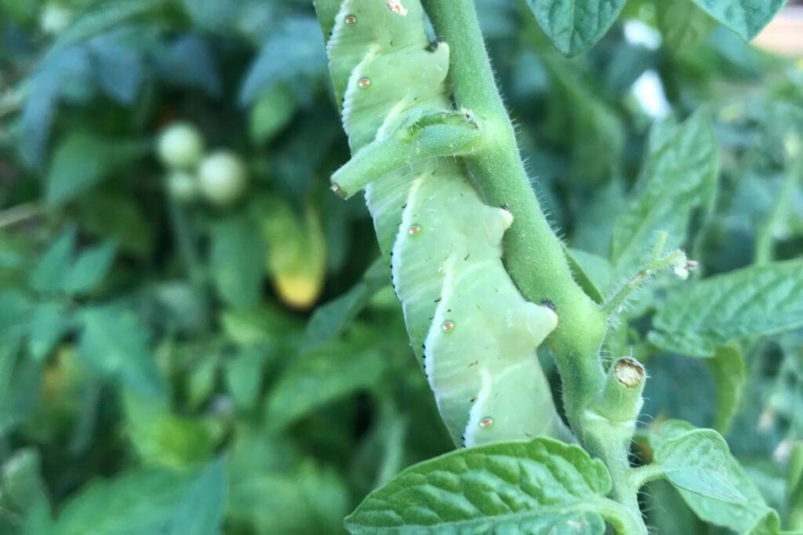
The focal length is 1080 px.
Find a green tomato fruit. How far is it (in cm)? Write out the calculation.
Pixel: (223, 177)
Edge pixels: (220, 205), (224, 151)
Apparent span = √((224 - 220)² + (205 - 151)²) = 54 px
Actual span ≈ 2.1 cm
Distance = focal length × actual span / apparent span = 1080 × 2.1 / 54 = 42.0 cm
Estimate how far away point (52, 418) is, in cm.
40.2
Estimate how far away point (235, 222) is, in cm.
42.0
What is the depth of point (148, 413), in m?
0.38
